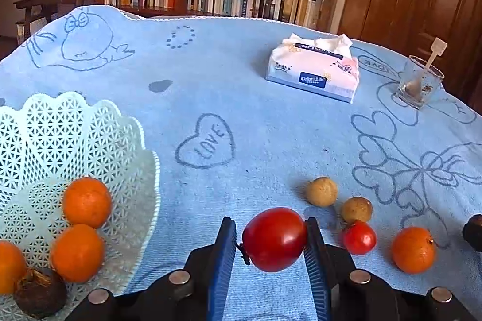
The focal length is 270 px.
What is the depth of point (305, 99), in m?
0.36
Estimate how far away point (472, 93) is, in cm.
109.5
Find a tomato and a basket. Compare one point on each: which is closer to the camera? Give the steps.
Tomato: at (274, 239), depth ≈ 10.4 cm
Basket: at (48, 138), depth ≈ 19.5 cm
Depths: 10.4 < 19.5
Closer: tomato
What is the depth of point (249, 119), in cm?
30.9
